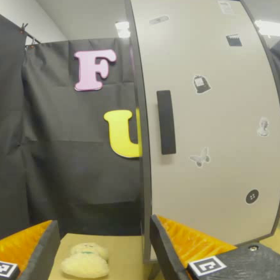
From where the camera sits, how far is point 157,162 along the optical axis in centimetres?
46.5

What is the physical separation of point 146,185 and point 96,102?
91.0 cm

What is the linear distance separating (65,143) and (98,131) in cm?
21.2

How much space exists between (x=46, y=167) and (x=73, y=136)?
270 mm

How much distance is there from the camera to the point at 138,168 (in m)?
1.177

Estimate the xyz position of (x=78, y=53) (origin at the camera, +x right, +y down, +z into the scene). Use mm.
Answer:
(-427, -698, 1289)

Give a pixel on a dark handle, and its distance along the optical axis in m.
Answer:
[166,122], 0.433 m

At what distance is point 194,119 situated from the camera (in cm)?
46.3

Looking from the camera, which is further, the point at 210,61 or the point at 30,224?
the point at 30,224

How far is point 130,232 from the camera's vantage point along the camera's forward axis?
110.3cm

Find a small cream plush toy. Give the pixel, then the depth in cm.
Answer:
(85,261), 51.8 cm

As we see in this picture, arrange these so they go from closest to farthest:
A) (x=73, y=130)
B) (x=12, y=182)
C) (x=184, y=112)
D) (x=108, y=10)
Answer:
1. (x=184, y=112)
2. (x=12, y=182)
3. (x=73, y=130)
4. (x=108, y=10)

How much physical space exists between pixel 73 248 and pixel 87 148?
668mm

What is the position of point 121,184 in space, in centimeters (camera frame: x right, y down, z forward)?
(-9.8, 29.3, 114.7)

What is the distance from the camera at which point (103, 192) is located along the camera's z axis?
1.129 m

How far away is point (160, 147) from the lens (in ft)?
1.525

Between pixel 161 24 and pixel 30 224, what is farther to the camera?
pixel 30 224

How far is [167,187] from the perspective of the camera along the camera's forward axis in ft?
1.536

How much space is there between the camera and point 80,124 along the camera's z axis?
47.06 inches
